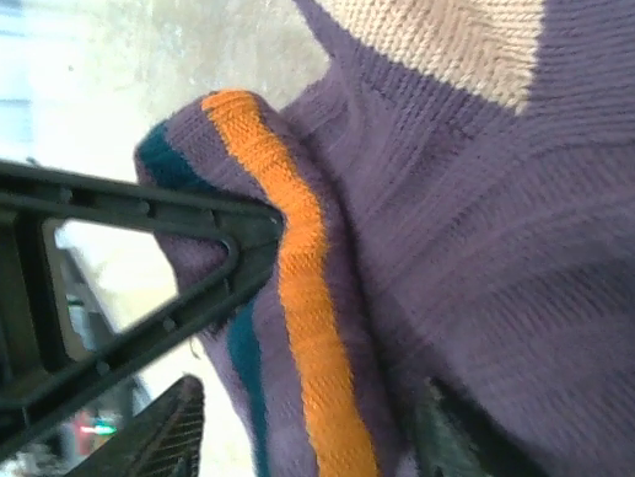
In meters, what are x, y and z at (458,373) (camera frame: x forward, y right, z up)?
(0.080, 0.023, -0.022)

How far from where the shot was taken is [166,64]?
19.3 cm

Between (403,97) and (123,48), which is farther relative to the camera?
(123,48)

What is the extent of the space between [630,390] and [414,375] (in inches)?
1.41

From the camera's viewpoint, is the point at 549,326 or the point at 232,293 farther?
the point at 232,293

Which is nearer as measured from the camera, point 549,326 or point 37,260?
point 549,326

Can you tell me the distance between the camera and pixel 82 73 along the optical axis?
0.31 m

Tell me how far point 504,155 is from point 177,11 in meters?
0.15

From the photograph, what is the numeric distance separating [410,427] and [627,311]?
4.4 centimetres

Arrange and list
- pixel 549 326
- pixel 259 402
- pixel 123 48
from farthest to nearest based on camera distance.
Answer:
pixel 123 48 → pixel 259 402 → pixel 549 326

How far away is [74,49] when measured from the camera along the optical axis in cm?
31.6

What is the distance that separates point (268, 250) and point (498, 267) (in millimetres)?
47

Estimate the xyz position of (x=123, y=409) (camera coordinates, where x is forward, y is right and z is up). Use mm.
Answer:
(303, -123, -109)

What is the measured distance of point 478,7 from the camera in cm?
7.9

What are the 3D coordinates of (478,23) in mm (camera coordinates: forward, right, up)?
(79, 26, 35)

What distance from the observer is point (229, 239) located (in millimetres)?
101

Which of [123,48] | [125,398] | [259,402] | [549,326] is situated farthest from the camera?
[125,398]

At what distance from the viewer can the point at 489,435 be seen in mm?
71

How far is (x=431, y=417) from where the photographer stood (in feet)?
0.25

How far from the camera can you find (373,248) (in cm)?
9.6

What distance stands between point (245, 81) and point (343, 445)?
0.11 metres

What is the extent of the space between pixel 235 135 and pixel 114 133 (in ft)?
0.64

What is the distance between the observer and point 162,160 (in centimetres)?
10.4
